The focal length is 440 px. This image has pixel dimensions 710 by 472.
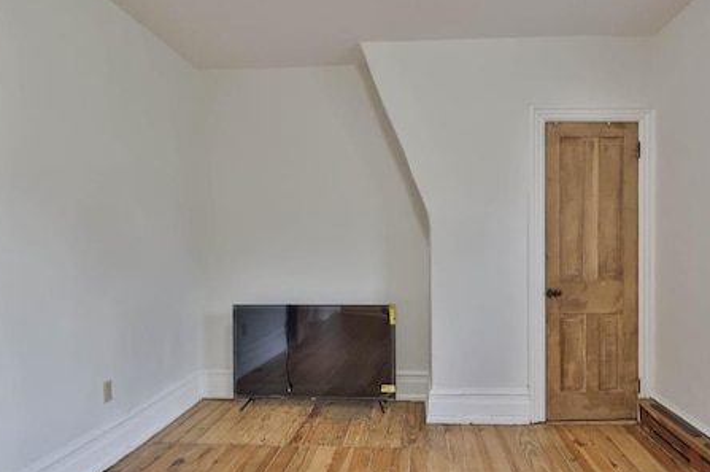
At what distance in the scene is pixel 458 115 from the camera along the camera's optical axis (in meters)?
2.85

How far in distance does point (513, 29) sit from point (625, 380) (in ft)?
7.77

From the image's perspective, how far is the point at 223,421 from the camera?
9.93 feet

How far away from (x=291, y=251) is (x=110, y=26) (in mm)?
1745

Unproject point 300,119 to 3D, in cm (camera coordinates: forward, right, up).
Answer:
(343, -39, 88)

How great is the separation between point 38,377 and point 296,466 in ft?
4.13

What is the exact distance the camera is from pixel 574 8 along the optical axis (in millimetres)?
2375

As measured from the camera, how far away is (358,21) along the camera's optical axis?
2.64m

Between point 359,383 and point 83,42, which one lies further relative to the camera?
point 359,383

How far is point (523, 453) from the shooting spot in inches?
92.7

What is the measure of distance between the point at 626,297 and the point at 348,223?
2.01 m

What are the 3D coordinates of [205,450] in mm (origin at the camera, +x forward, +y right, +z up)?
(2628, -840, -1238)

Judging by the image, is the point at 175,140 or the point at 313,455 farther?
the point at 175,140

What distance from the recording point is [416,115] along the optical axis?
9.46ft

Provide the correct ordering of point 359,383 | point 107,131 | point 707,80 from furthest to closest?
point 359,383
point 107,131
point 707,80

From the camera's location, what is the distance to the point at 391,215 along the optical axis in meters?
3.33

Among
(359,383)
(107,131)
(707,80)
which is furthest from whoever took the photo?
(359,383)

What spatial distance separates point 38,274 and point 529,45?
9.73ft

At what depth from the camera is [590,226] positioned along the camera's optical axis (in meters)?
2.73

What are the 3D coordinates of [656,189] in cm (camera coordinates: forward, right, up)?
(260, 194, 30)

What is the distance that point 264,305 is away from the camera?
3340 millimetres

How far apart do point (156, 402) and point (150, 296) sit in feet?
2.23

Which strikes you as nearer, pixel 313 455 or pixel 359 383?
pixel 313 455
